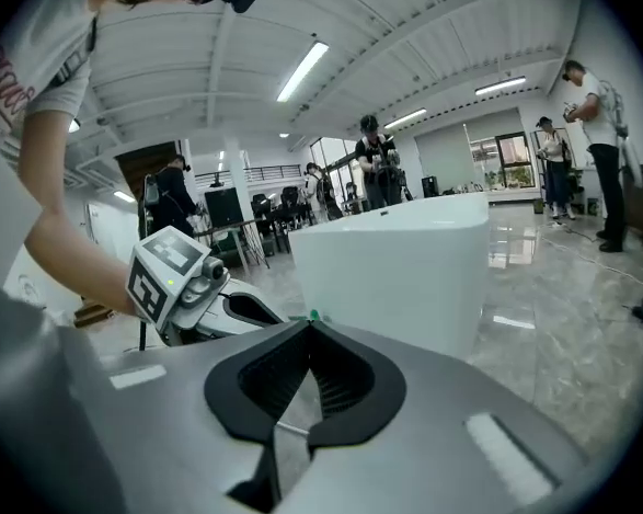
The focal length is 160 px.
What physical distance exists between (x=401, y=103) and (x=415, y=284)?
15.070 ft

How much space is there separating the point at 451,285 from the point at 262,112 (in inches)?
151.82

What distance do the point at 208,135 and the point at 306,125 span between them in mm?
2213

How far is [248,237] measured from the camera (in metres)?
2.817

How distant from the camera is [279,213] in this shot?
10.118 feet

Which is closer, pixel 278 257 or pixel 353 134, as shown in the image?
pixel 278 257

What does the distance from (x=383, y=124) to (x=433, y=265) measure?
189.62 inches

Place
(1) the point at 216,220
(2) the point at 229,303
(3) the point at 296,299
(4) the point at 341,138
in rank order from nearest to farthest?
(2) the point at 229,303, (3) the point at 296,299, (1) the point at 216,220, (4) the point at 341,138

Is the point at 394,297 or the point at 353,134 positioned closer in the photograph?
the point at 394,297

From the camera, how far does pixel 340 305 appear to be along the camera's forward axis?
671 millimetres

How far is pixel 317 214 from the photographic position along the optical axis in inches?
110.45

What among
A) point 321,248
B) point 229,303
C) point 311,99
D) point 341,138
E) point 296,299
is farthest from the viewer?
point 341,138

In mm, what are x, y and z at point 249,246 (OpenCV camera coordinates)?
(-1327, -192, 2865)

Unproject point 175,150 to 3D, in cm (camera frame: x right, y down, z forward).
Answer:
(-282.0, -202.6, 215.2)

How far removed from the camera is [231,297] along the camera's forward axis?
0.179 metres

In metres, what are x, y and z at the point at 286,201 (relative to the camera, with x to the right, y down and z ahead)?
(-0.769, -1.228, 3.449)

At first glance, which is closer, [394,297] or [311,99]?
[394,297]

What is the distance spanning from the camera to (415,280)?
384mm

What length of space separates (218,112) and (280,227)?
249.5 centimetres

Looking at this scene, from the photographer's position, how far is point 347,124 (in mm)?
3665

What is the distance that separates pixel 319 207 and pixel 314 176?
525mm

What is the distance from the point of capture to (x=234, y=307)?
0.184 metres

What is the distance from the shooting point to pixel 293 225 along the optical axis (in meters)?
3.295
